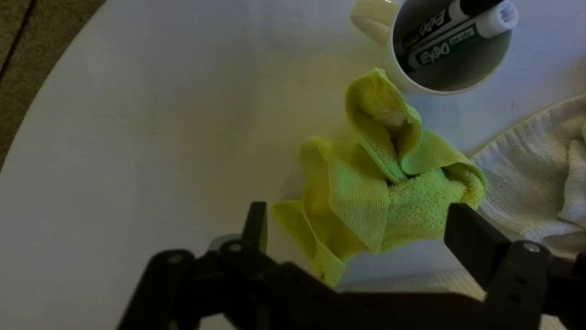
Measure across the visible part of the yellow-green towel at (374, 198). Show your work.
True size ≈ 12.9 cm
Opposite edges: (315, 137), (415, 240)
Size in pixels = sqrt((415 - 315)^2 + (240 - 137)^2) = 144 px
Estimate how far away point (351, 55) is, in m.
0.344
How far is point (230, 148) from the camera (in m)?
0.377
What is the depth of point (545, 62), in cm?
32.1
